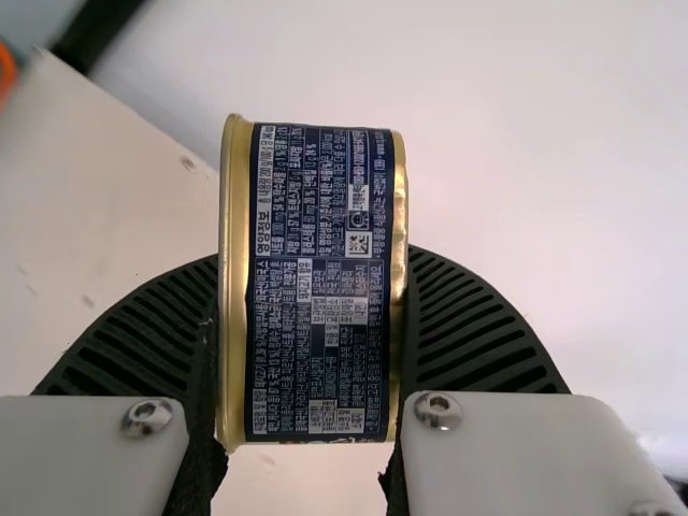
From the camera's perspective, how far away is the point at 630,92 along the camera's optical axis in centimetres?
49.3

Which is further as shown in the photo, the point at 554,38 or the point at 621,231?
the point at 621,231

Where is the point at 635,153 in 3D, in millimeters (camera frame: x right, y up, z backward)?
(397, 134, -564)

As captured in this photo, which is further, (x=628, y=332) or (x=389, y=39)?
(x=628, y=332)

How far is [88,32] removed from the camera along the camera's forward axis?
0.443 metres

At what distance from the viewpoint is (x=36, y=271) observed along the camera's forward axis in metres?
0.370

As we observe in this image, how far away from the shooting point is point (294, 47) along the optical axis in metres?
0.479

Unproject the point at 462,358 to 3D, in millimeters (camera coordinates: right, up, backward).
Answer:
(25, -22, -87)

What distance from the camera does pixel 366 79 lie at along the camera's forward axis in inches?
19.96

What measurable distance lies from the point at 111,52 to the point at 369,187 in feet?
1.709

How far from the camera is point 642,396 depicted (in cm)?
111.8

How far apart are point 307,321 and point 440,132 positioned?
514mm

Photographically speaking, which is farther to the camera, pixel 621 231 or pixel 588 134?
pixel 621 231

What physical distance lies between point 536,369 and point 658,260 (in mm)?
829

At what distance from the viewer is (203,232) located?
53.2cm

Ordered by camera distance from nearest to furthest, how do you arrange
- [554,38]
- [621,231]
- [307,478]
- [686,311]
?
[554,38], [307,478], [621,231], [686,311]

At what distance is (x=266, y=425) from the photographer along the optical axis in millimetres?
104

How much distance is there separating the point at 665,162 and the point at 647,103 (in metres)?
0.118

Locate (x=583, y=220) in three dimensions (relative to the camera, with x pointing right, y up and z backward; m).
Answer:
(0.385, 0.049, -0.669)

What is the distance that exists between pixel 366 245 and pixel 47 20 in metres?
0.543

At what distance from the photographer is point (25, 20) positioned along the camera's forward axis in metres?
0.455

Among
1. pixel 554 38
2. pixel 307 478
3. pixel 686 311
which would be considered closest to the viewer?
pixel 554 38
